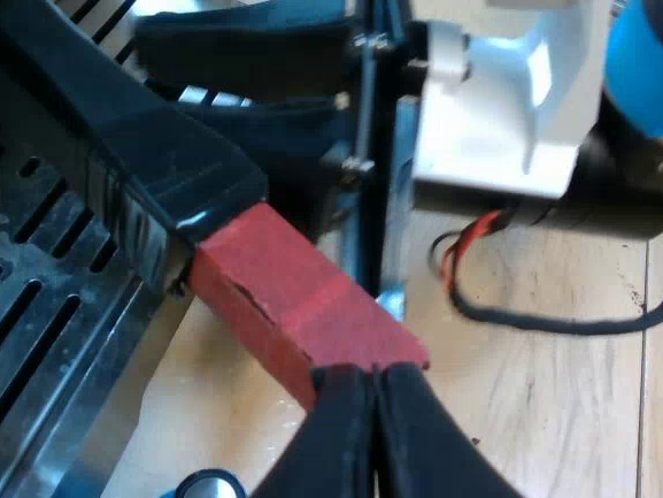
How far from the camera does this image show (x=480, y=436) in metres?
0.340

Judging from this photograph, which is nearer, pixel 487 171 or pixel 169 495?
pixel 487 171

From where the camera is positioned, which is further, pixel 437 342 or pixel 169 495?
pixel 437 342

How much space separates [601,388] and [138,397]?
0.801ft

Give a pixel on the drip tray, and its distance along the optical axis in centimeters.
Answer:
(30, 319), 25.7 centimeters

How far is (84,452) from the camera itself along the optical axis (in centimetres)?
24.0

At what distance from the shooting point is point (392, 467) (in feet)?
0.277

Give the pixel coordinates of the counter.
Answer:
[548,410]

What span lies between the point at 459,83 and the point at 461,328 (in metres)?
0.191

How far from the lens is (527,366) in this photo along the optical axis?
0.373 metres

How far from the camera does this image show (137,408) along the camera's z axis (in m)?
0.282

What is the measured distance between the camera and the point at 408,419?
0.311 feet

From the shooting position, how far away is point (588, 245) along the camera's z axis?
1.457 ft

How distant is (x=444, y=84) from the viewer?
21.3cm

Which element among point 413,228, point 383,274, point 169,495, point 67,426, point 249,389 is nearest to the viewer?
point 383,274

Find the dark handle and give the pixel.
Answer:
[146, 135]

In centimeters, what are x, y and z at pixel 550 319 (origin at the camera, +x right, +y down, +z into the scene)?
(12.6, 4.0, 39.7)

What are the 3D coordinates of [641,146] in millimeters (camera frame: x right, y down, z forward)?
(95, -31, 214)

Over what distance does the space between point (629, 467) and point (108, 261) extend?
27.1 cm

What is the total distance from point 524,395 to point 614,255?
5.35 inches
